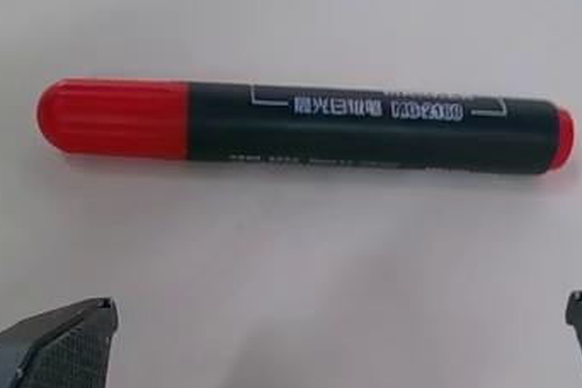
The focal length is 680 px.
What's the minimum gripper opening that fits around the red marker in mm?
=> about 16 millimeters
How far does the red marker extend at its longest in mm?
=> about 119 millimeters
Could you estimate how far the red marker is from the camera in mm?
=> about 144 millimeters
